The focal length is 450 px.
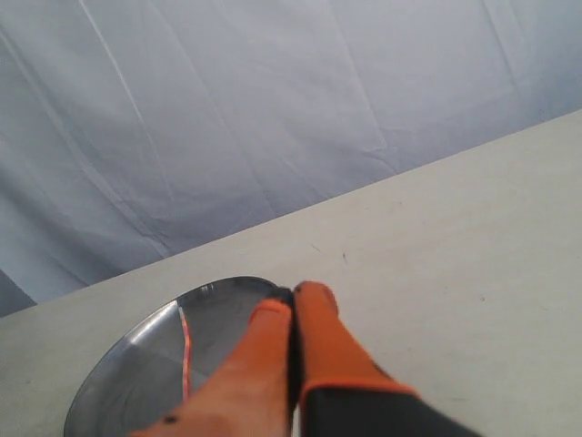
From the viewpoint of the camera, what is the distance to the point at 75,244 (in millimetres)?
1009

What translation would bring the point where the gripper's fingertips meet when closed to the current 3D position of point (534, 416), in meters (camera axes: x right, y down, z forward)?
(0.157, 0.107, 0.174)

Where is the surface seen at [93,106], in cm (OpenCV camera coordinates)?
(-36.2, -17.3, 83.3)

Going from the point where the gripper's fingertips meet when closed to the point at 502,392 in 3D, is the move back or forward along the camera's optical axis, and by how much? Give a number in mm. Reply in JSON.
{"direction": "forward", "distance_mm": 197}

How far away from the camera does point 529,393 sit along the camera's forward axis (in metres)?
0.308

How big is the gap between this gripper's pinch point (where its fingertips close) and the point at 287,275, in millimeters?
458

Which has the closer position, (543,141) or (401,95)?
(543,141)

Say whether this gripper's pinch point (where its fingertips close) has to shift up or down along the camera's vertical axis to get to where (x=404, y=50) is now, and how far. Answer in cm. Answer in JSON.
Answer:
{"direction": "up", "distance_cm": 27.3}

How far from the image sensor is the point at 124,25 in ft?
2.449

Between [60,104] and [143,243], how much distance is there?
0.329 meters

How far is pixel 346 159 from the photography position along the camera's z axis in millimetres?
816

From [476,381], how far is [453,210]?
0.822 ft

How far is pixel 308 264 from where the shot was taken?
57.4 centimetres

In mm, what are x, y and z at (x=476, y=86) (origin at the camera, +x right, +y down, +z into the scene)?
(305, -185, 737)

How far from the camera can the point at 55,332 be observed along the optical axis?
2.353 ft

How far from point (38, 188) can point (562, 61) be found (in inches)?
39.35

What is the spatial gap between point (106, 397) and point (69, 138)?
554 mm

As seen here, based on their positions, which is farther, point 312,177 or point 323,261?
point 312,177

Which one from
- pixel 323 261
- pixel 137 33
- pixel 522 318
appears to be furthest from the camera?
pixel 137 33

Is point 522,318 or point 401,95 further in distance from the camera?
point 401,95

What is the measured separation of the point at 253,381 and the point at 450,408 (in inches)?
11.89

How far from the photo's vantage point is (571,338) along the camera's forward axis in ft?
1.088

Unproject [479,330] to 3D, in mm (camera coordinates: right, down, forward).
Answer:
(156, 107, 372)

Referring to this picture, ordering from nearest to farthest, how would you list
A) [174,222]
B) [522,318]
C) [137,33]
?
[522,318] → [137,33] → [174,222]

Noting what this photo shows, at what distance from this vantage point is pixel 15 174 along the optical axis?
0.934 meters

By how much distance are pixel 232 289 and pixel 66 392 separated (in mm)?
233

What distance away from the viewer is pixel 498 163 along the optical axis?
59.9 centimetres
